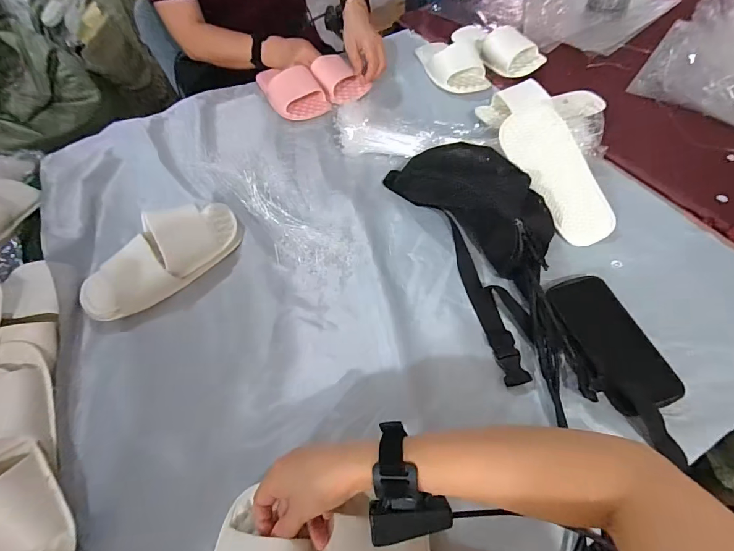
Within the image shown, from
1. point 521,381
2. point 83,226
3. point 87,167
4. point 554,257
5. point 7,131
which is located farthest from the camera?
point 7,131

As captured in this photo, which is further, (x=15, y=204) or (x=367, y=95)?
(x=367, y=95)

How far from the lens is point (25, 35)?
4.560 feet

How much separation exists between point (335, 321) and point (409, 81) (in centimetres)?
57.7

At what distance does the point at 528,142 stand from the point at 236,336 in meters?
0.505

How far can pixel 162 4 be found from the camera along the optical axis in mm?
786

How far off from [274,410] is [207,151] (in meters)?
0.497

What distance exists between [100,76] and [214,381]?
5.405 feet

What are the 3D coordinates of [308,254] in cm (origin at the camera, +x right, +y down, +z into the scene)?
(-8.6, -3.0, 55.9)

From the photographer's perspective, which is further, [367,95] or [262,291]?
[367,95]

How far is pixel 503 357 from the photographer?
1.479 ft

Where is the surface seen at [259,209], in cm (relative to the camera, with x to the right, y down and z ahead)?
(-17.3, -10.6, 61.4)

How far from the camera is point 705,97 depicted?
654mm

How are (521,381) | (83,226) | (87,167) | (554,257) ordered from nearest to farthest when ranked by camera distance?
(521,381) → (554,257) → (83,226) → (87,167)

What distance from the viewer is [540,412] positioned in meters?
0.417

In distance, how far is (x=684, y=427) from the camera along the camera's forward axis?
399 mm

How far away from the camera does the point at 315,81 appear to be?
30.18 inches

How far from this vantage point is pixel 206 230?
1.866ft

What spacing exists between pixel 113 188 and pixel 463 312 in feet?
2.042

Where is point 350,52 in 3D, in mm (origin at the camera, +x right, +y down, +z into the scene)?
(-34, -441, 754)

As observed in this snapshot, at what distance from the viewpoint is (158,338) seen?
496 mm

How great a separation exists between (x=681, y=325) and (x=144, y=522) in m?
0.633
